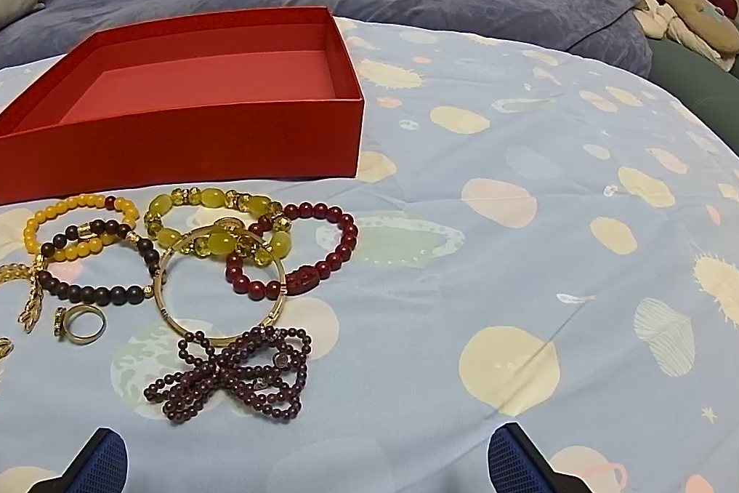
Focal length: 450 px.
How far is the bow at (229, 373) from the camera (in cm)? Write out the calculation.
Physical span ≈ 5.3 cm
Opposite edges: (164, 375), (306, 372)
Span in the image = √((306 − 164)² + (375 − 372)²) = 142 px
Depth = focal length × physical span ÷ span in the image = 450 × 5.3 ÷ 142 = 16.8 cm
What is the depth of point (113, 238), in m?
0.221
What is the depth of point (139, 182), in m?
0.246
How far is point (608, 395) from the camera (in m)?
0.159
